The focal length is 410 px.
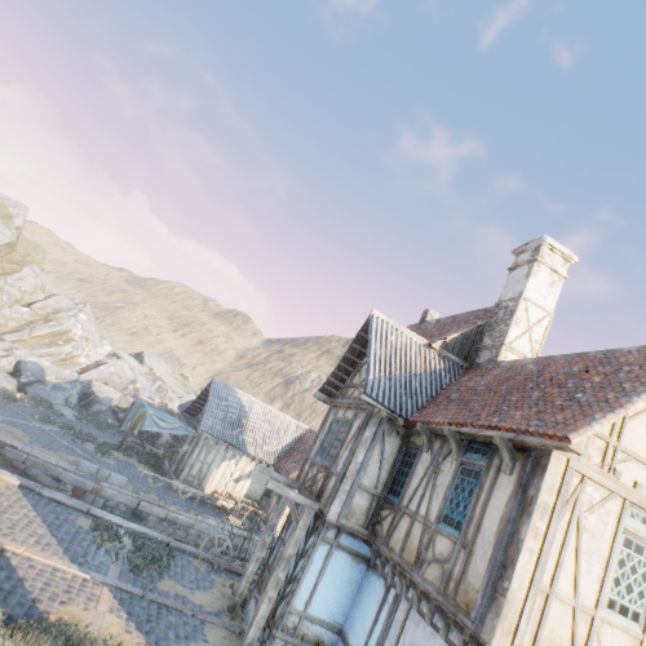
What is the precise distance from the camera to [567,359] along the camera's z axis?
392 inches

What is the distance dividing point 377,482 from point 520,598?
15.1 feet

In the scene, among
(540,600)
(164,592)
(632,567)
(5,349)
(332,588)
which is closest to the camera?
(540,600)

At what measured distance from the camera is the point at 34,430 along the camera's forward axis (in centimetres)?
1998

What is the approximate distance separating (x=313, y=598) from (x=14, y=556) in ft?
23.7

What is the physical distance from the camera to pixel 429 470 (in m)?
9.31

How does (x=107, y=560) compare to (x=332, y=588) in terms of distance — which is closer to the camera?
(x=332, y=588)

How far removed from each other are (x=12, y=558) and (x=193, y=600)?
16.1 ft

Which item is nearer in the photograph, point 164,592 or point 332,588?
point 332,588

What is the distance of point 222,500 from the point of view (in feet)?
75.4

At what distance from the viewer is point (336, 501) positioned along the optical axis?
1018 centimetres

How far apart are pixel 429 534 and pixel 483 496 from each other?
1496mm

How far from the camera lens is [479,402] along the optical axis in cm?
951

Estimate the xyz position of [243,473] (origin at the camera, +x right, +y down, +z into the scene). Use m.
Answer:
(-4.78, 9.10, 24.57)

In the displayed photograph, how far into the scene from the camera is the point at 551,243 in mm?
13900

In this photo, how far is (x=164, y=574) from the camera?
40.6 feet

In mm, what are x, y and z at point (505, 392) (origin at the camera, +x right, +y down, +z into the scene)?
(4176, 1605, 9521)

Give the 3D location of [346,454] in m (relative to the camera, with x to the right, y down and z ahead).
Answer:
(0.63, 3.52, 10.98)

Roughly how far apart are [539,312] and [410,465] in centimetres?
701

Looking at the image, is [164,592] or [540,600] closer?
[540,600]

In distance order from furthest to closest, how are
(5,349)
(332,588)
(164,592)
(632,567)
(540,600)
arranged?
(5,349), (164,592), (332,588), (632,567), (540,600)

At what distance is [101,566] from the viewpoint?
1100 centimetres

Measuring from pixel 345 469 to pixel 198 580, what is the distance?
6.97 metres
